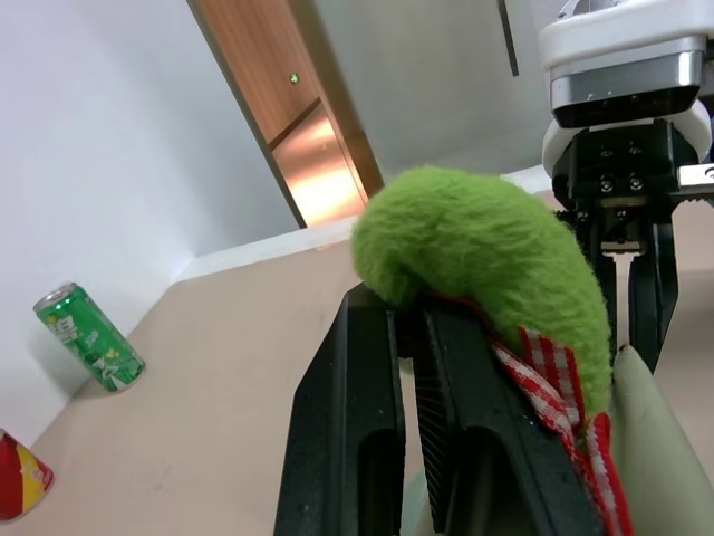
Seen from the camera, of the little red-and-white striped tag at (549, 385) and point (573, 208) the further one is point (573, 208).
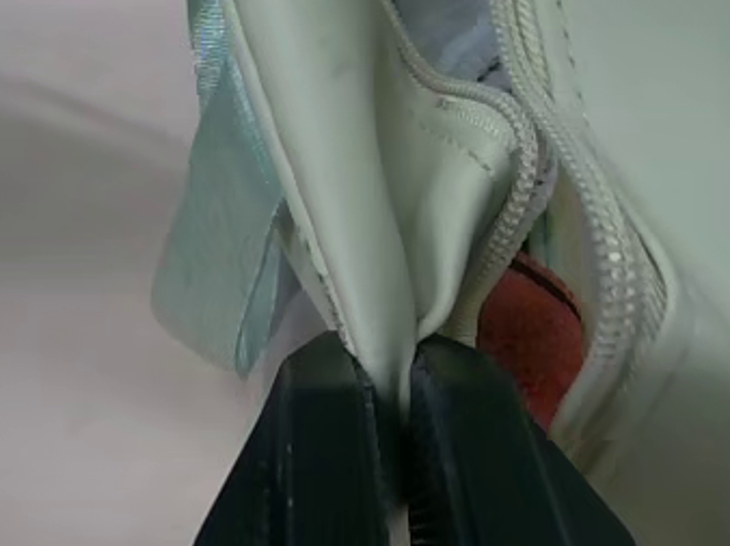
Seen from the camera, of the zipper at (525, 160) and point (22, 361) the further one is point (22, 361).
